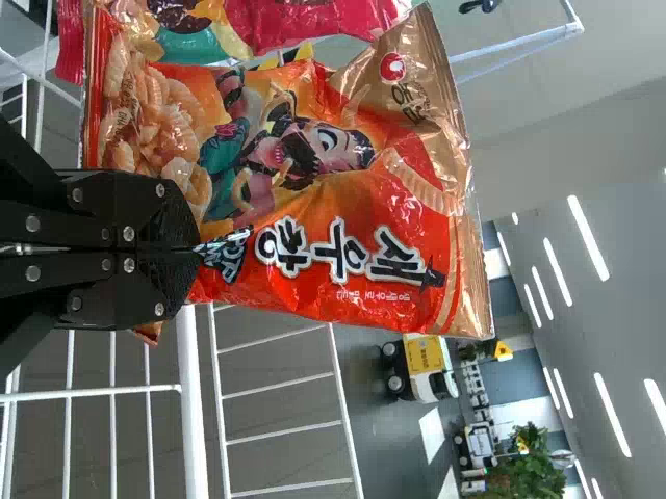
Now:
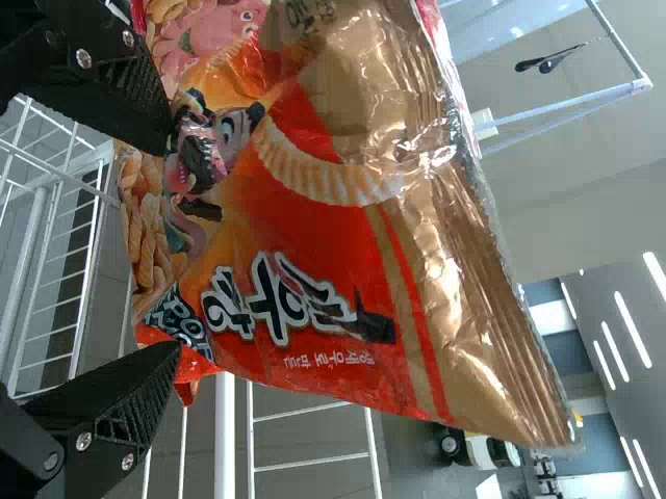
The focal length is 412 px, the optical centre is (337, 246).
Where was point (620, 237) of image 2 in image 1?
[551, 180]
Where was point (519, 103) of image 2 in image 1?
[463, 45]
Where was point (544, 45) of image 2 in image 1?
out of view
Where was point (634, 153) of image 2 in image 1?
[566, 96]
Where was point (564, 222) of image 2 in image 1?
[502, 165]
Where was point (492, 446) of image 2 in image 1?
[434, 381]
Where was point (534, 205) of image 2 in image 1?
[475, 146]
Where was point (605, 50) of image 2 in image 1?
out of view
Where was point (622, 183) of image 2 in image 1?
[555, 125]
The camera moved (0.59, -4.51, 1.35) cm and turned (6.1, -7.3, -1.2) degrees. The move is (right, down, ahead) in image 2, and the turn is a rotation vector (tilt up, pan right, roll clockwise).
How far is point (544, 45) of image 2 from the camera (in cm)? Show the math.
Same point in image 1: out of view, so can't triangulate
Estimated depth ≈ 144.7 cm
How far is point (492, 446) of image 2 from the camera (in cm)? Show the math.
Same point in image 1: (434, 381)
Lens distortion: small
Without the rotation = (434, 381) rotated by (-6.1, 7.3, 1.2) degrees = (493, 441)
Shift in y = 441 - 446 = -5 px, too small to triangulate
Estimated depth ≈ 381.8 cm
